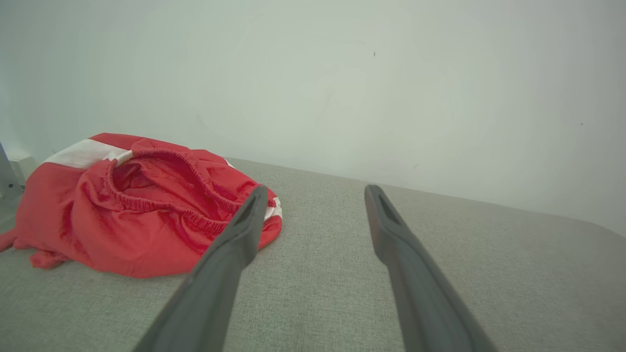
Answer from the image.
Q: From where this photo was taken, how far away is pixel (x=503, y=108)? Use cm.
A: ~55.8 centimetres
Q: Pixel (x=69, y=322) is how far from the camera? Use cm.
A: ~18.5 centimetres
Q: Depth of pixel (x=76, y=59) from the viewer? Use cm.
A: ~55.5 centimetres
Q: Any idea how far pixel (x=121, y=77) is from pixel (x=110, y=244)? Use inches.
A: ~22.2 inches
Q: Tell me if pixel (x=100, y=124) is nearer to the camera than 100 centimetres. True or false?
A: True
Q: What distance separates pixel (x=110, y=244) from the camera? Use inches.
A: ~8.3 inches
